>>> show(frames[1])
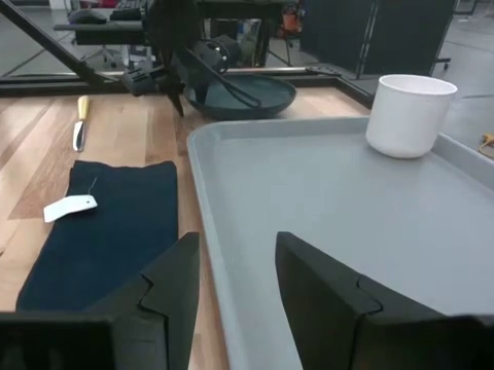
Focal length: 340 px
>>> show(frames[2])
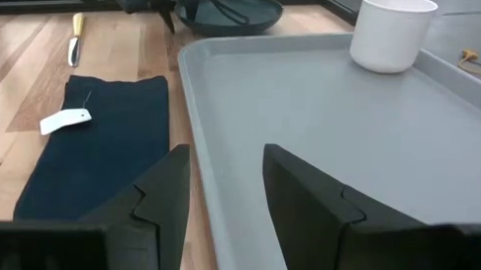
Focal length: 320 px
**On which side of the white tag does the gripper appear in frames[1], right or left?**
right

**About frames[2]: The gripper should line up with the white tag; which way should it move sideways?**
left

